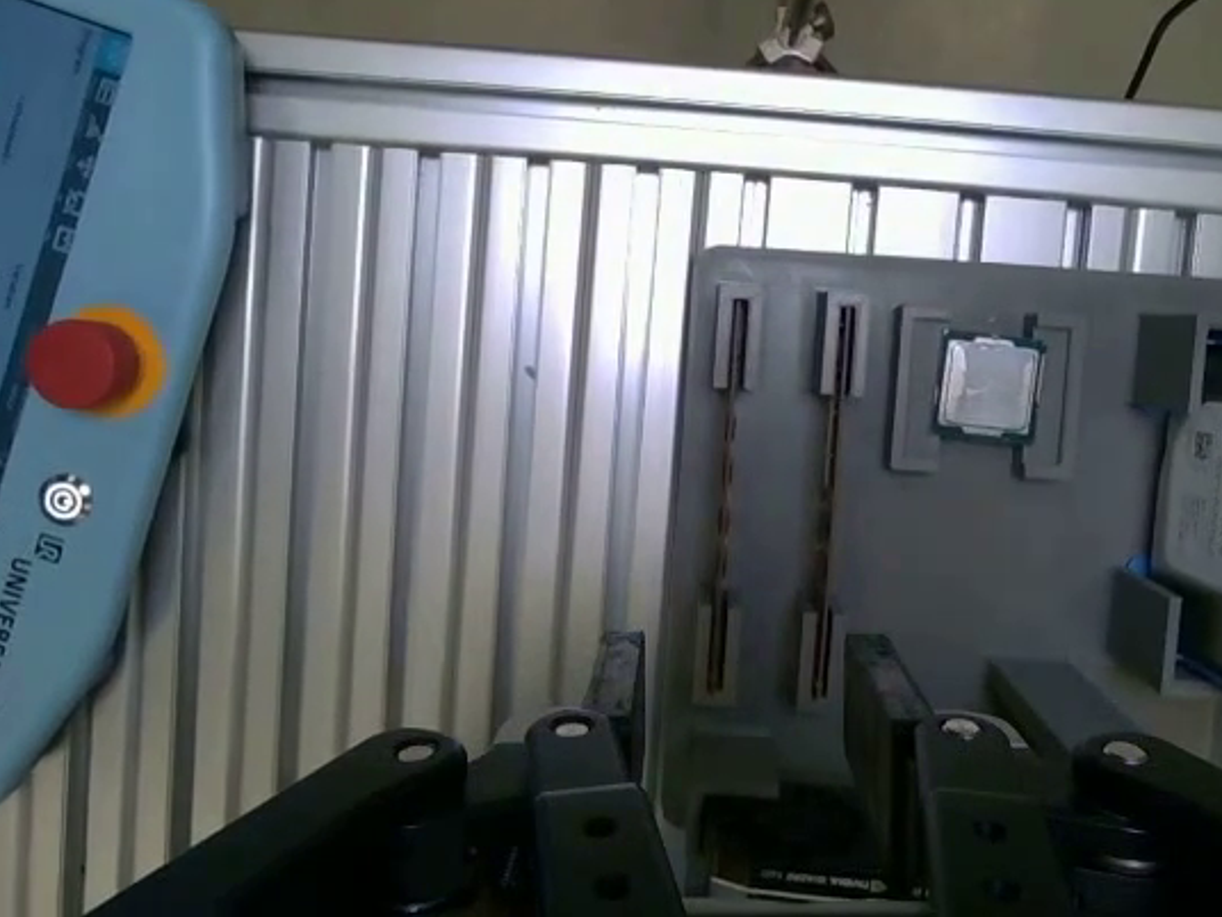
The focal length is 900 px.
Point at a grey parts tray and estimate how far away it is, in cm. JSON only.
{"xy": [972, 548], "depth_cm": 32.6}
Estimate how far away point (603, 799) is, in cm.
9.2
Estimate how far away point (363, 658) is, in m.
0.34
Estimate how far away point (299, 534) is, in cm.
33.2
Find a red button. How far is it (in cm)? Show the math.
Pixel: (80, 361)
Edge pixels: (83, 320), (83, 409)
Size in pixels = 409 - 320 = 89 px
Actual size ≈ 2.8 cm
Distance = focal length · actual size / size in pixels = 900 · 2.8 / 89 = 28.3 cm
